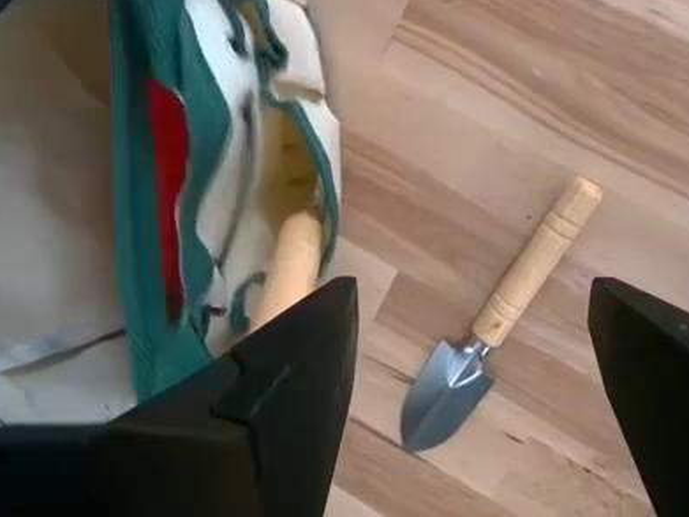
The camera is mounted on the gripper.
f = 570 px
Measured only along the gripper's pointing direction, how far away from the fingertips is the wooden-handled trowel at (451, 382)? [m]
0.14 m
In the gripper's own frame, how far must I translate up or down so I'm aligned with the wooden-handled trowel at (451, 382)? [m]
0.13 m down
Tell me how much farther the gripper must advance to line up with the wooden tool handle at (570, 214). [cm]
15 cm
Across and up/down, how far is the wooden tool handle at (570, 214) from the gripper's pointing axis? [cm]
5 cm right and 4 cm down
